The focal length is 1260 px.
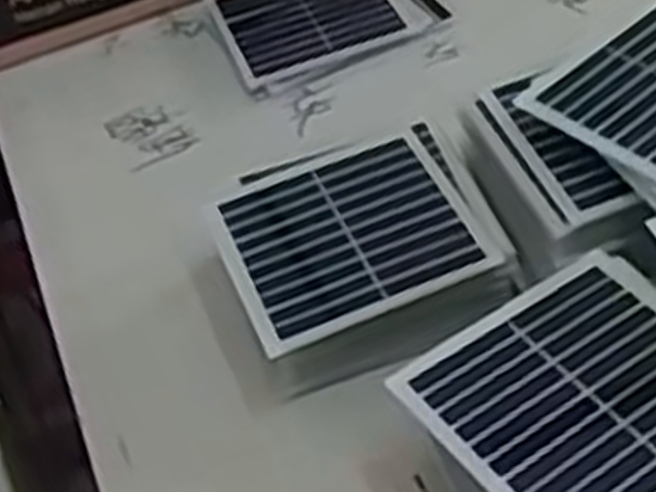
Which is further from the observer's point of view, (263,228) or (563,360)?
(263,228)

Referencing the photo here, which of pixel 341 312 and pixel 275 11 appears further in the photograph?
pixel 275 11

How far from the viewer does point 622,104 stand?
1.492ft

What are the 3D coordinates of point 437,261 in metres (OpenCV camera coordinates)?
(0.039, 0.006, 0.453)

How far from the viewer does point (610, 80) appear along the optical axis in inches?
18.20

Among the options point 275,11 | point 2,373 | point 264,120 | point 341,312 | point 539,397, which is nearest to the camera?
point 539,397

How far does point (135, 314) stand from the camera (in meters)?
0.520

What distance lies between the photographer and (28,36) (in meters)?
0.646

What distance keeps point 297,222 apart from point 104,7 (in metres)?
0.225

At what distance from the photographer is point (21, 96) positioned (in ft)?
2.089

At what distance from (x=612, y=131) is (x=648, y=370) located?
0.103 metres

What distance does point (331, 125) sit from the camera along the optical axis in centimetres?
58.3

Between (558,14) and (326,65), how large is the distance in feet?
0.387

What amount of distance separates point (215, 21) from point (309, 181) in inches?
7.56

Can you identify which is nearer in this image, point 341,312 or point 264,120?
point 341,312

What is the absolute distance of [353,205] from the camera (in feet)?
1.598

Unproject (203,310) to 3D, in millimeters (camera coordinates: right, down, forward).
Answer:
(-49, 25, 504)

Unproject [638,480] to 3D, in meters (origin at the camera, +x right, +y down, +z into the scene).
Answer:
(0.088, 0.067, 0.356)

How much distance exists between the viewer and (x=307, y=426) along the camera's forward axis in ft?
1.470

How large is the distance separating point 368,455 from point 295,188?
110 millimetres

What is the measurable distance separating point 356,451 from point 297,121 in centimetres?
19.0

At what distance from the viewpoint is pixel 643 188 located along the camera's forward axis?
431 millimetres

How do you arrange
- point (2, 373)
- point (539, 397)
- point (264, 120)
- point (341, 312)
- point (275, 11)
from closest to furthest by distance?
1. point (539, 397)
2. point (341, 312)
3. point (264, 120)
4. point (275, 11)
5. point (2, 373)
